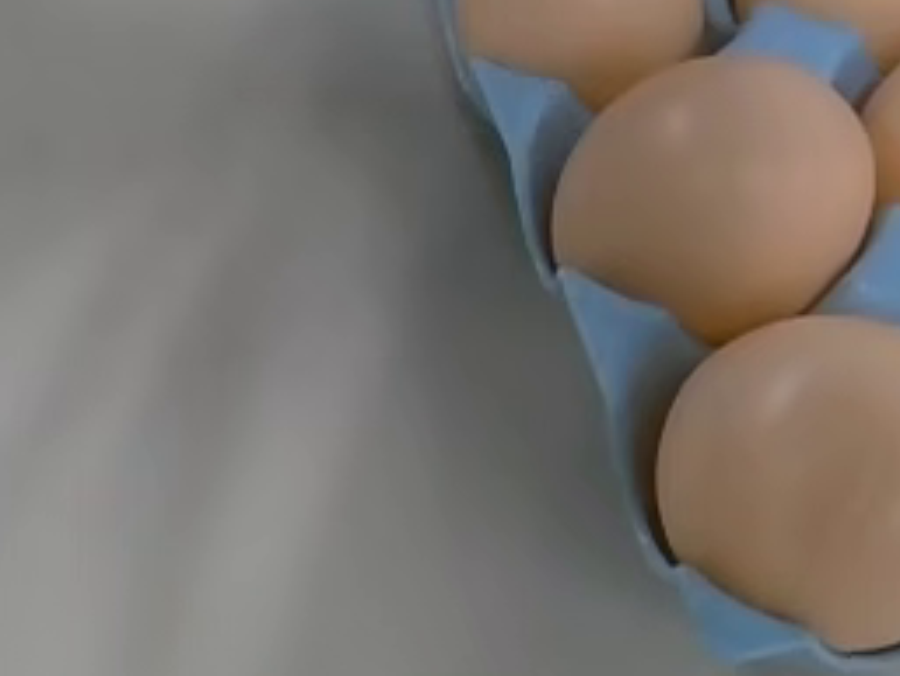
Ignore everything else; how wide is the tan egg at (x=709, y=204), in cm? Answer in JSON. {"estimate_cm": 4.3}
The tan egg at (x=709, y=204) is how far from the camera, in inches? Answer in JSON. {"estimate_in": 8.0}
